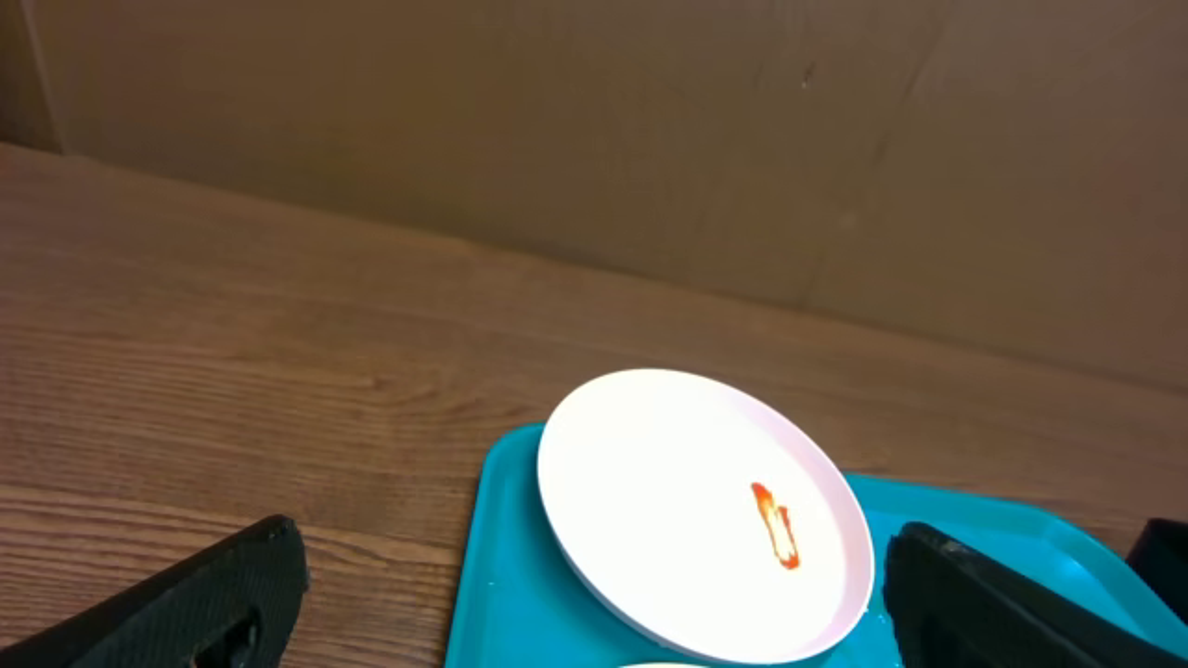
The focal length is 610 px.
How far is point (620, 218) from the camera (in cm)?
60.4
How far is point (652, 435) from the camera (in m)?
0.37
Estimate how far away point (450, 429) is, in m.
0.36
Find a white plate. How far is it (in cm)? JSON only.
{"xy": [661, 444], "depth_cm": 37.2}
